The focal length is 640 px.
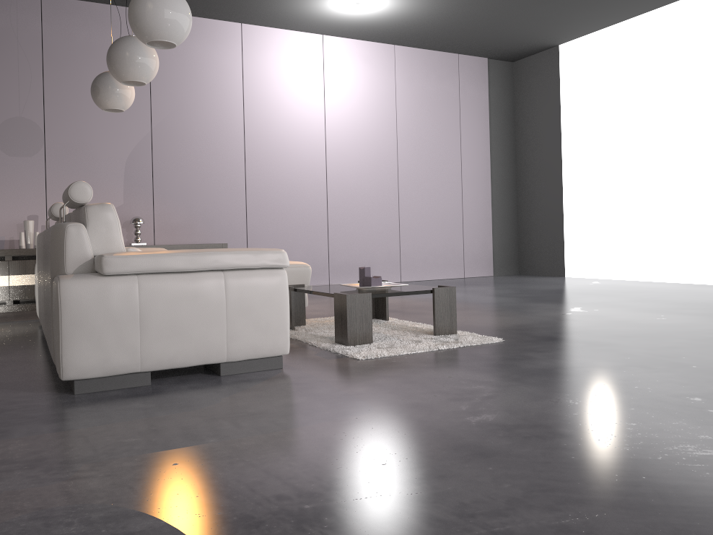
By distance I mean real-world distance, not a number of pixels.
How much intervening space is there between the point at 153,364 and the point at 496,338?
1808 mm

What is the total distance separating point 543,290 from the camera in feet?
21.0

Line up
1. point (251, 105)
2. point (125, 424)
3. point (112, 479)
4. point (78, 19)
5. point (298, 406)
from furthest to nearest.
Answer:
point (251, 105)
point (78, 19)
point (298, 406)
point (125, 424)
point (112, 479)

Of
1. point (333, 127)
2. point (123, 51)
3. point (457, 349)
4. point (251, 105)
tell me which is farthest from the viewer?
point (333, 127)

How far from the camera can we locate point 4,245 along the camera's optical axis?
603cm

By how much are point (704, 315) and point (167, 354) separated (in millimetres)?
3452

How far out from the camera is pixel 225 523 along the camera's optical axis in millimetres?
1323

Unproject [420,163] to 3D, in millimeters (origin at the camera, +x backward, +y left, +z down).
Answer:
(-8178, -823, -1340)

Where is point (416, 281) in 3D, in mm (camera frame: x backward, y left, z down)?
(-8228, -775, 174)

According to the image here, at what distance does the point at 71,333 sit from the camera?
7.97 feet

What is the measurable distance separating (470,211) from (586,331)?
503 centimetres

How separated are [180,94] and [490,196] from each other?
4.30 m

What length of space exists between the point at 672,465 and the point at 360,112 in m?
6.66

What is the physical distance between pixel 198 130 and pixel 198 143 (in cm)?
14

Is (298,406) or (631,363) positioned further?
(631,363)

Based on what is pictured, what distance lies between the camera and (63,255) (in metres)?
2.58

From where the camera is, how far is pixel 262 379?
8.73ft

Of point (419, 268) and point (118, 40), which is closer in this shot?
point (118, 40)

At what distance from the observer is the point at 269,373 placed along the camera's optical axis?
277 centimetres

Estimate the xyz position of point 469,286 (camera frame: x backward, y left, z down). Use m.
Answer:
(-7.18, -1.27, 0.21)

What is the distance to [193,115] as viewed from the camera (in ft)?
22.3

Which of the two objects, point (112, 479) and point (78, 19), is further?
point (78, 19)

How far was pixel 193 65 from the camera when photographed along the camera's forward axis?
6784mm
